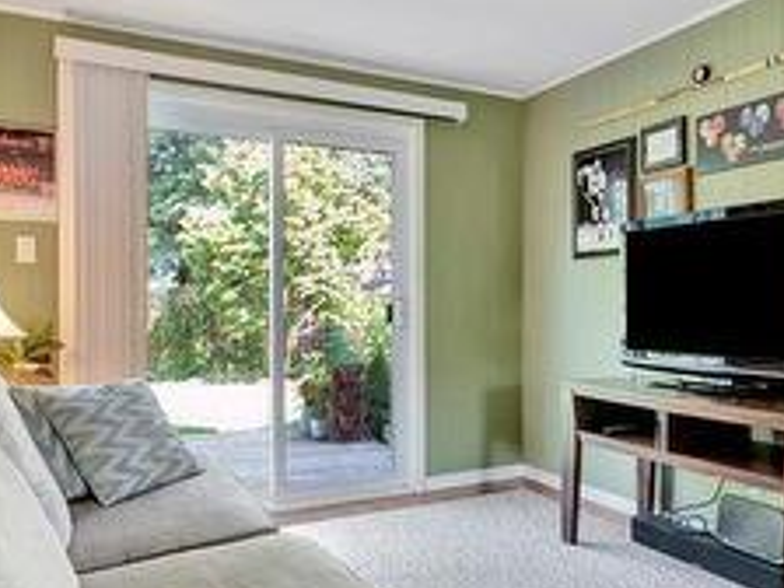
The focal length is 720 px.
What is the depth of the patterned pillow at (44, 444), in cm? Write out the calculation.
Endpoints: (21, 385), (78, 502)
Actual size ≈ 37.0 cm
Size in the image = √((78 − 21)² + (502 − 385)²) = 130 px
Distance from the camera = focal length × actual size / size in the image = 720 × 37.0 / 130 = 204.9 cm
